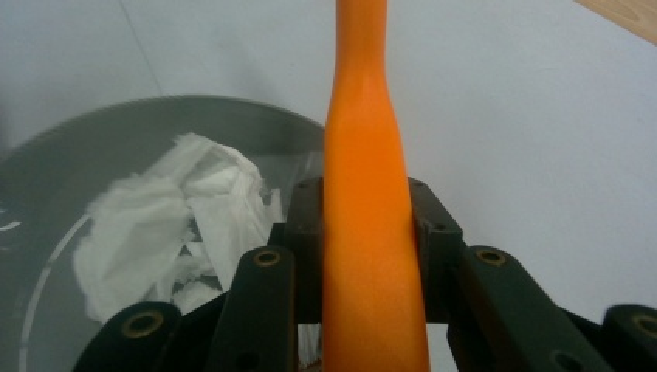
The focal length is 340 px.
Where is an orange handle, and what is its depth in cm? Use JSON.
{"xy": [375, 329], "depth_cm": 6.9}
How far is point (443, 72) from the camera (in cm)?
21.4
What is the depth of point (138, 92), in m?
0.209
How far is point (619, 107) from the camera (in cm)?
19.8
